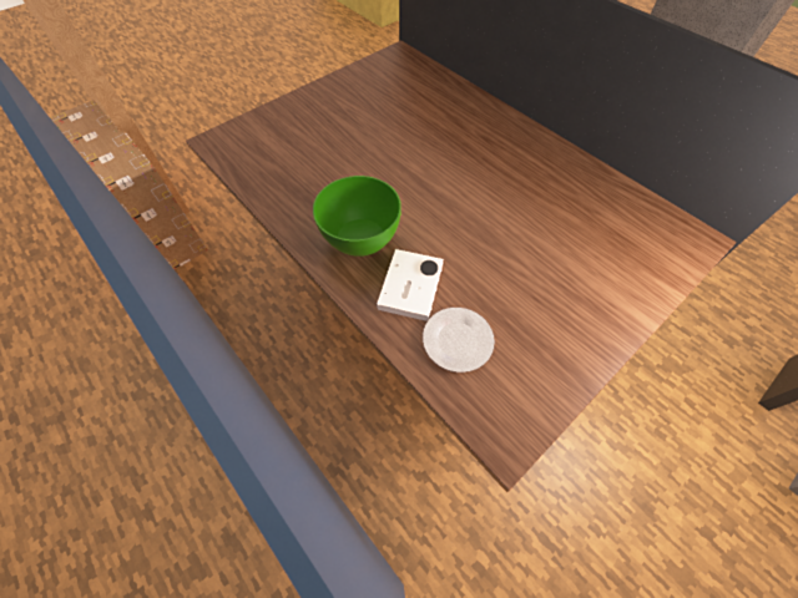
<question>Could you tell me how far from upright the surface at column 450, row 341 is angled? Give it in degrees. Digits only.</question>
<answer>90</answer>
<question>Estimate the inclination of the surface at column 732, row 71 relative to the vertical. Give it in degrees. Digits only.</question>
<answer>0</answer>
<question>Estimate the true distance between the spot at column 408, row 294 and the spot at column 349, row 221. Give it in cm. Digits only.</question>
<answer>33.6</answer>
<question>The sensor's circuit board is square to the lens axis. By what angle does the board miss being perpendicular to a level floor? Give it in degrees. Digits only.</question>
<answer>59</answer>
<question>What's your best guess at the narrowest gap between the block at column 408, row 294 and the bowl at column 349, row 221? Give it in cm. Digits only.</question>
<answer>3.1</answer>
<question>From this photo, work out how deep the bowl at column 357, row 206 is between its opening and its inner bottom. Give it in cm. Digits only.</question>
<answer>13.2</answer>
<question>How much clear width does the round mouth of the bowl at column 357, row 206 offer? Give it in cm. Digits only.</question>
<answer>24.2</answer>
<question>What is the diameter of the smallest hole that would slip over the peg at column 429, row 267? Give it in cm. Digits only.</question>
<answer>5.2</answer>
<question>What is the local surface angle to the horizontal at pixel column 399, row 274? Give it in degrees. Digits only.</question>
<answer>0</answer>
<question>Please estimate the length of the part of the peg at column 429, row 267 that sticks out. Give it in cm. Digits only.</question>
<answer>0.9</answer>
